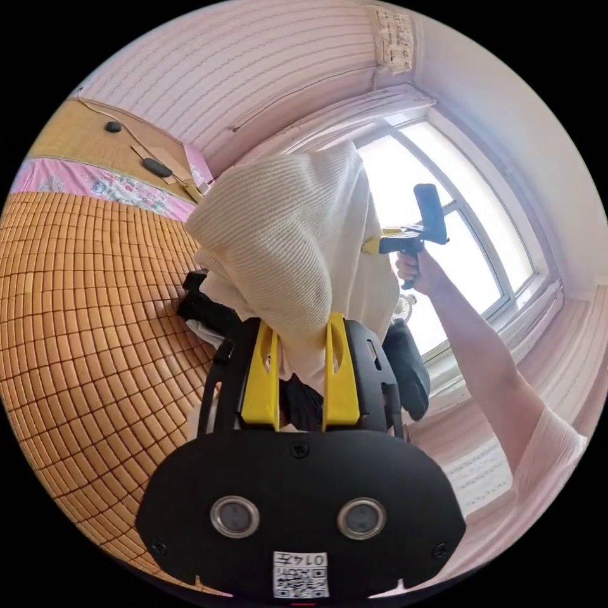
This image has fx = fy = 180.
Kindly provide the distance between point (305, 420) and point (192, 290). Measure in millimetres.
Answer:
approximately 411 millimetres
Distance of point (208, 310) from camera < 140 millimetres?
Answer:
no
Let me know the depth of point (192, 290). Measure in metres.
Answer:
approximately 0.330 metres
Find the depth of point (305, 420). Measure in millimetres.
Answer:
approximately 409 millimetres
